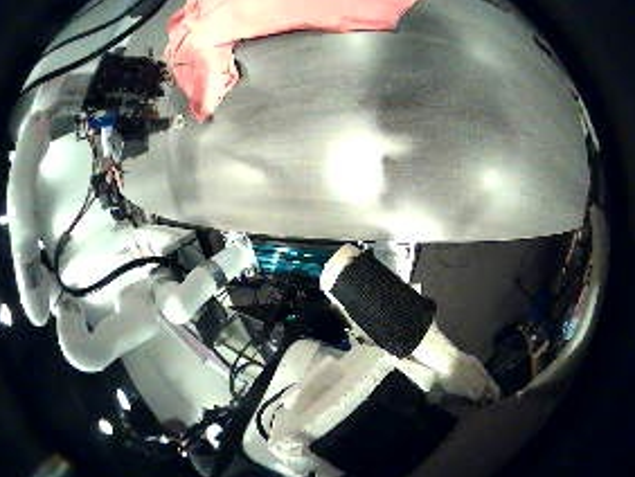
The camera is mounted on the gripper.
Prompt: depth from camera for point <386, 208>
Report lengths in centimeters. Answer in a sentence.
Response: Point <386, 208> sits 26.0 cm from the camera.

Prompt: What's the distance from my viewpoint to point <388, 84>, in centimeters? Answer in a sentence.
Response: In this image, the depth of point <388, 84> is roughly 17.1 cm.

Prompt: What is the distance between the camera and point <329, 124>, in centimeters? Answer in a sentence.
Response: The distance between the lens and point <329, 124> is 22.6 cm.

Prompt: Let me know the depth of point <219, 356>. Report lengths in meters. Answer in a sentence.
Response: Point <219, 356> is at a depth of 1.798 m.

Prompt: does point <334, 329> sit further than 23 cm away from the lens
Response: yes

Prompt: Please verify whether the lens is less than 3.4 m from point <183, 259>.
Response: yes

